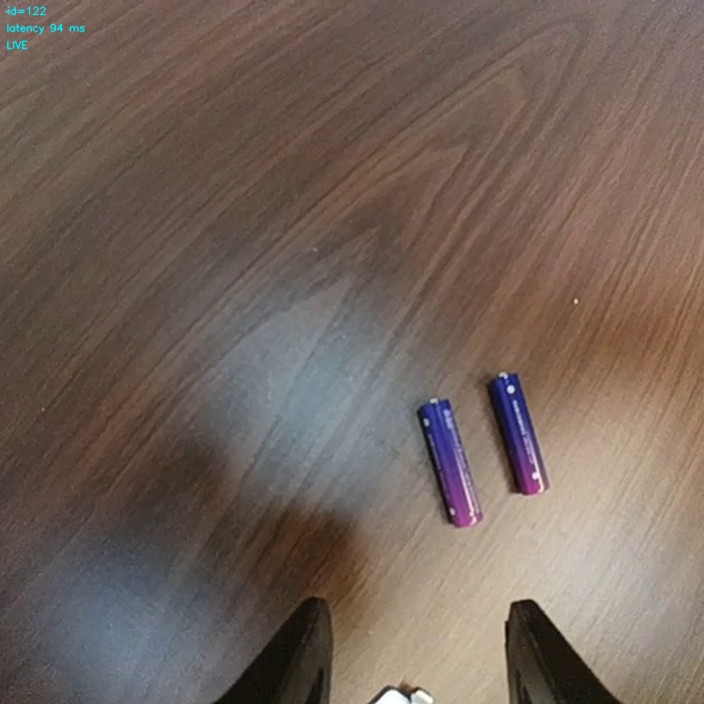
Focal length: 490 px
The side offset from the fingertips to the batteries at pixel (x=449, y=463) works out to 1.0 cm to the right.
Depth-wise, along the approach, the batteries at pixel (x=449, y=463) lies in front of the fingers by 6.9 cm.
